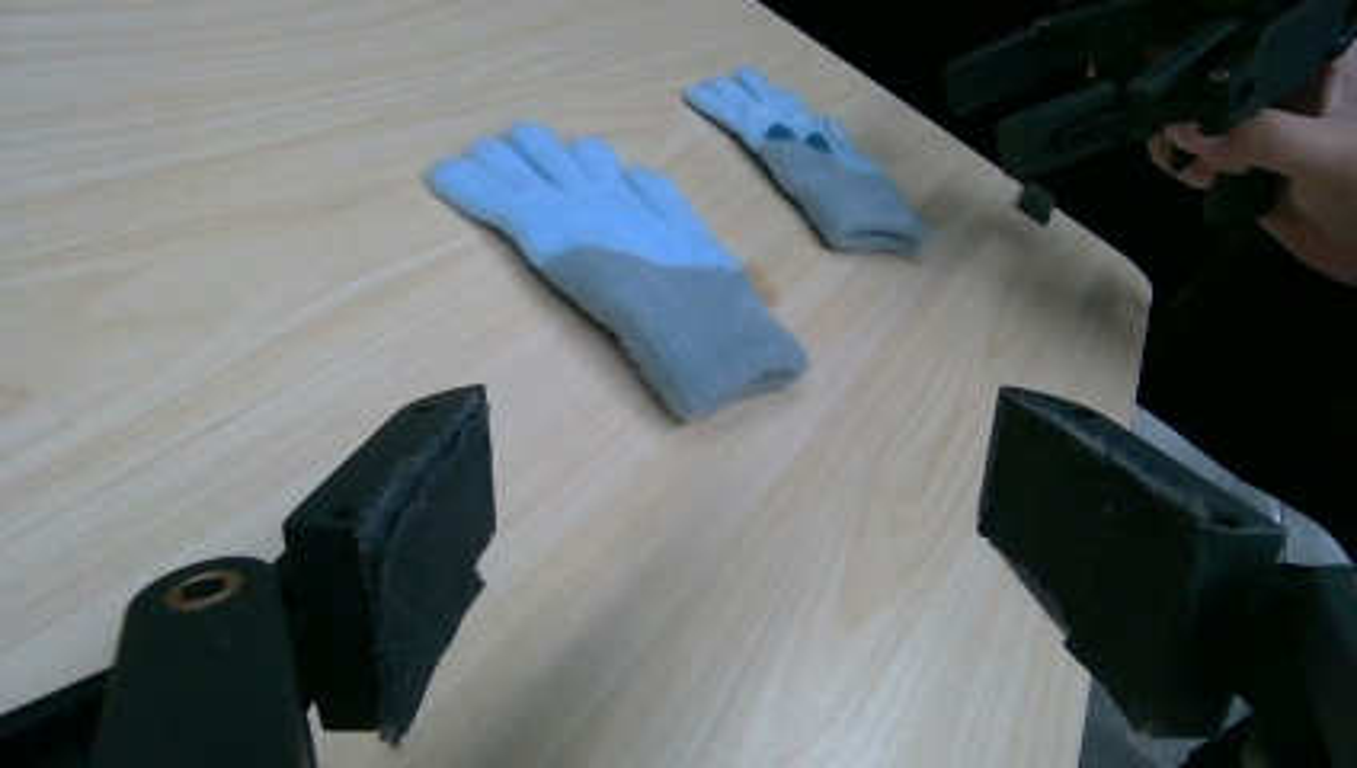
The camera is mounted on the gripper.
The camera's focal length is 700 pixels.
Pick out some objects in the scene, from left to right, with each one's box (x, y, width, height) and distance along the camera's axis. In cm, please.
blue and gray glove: [426, 125, 381, 294], 22.6 cm
blue and gray glove: [685, 67, 243, 189], 31.2 cm

